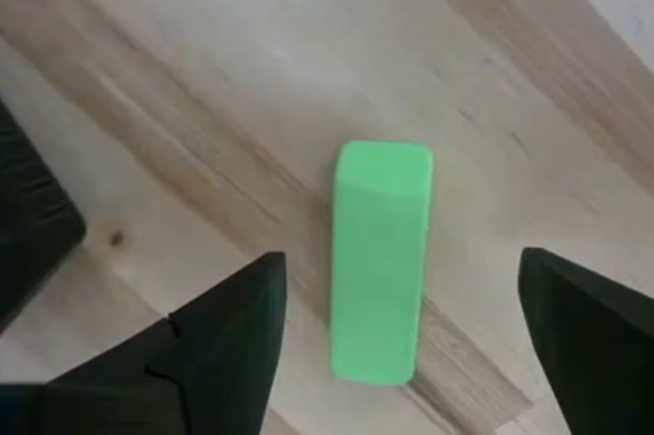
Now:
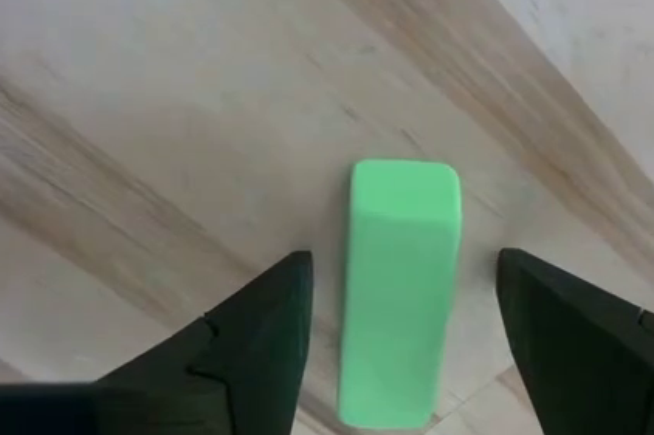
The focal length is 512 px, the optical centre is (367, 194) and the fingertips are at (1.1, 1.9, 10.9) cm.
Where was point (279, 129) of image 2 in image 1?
[401, 127]
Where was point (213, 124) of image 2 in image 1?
[344, 120]
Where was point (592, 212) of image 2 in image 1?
out of view
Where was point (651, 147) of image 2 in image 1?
out of view
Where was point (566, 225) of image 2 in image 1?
out of view
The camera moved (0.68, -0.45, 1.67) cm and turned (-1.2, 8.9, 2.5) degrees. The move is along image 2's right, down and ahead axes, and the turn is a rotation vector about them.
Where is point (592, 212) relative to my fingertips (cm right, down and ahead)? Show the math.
Same point in image 1: out of view, so can't triangulate
Depth by eye ~ 10.9 cm
Right of the camera = (x - centre x) * depth / focal length = (592 - 367) * 10.9 / 512 = 4.8 cm
Down from the camera = (y - centre y) * depth / focal length = (212 - 194) * 10.9 / 512 = 0.4 cm
Offset = (right, down, depth) - fingertips = (4.8, 0.4, 10.9) - (1.1, 1.9, 10.9) = (3.7, -1.5, 0.0) cm
If I closed now, would that point be between the fingertips? maybe
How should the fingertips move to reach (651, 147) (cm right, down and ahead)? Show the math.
Same point in image 1: out of view, so can't triangulate
Depth by eye ~ 10.4 cm
Right of the camera = (x - centre x) * depth / focal length = (651 - 367) * 10.4 / 512 = 5.8 cm
Down from the camera = (y - centre y) * depth / focal length = (147 - 194) * 10.4 / 512 = -1.0 cm
Offset = (right, down, depth) - fingertips = (5.8, -1.0, 10.4) - (1.1, 1.9, 10.9) = (4.7, -2.9, -0.5) cm
If I closed now, would that point be between the fingertips? no
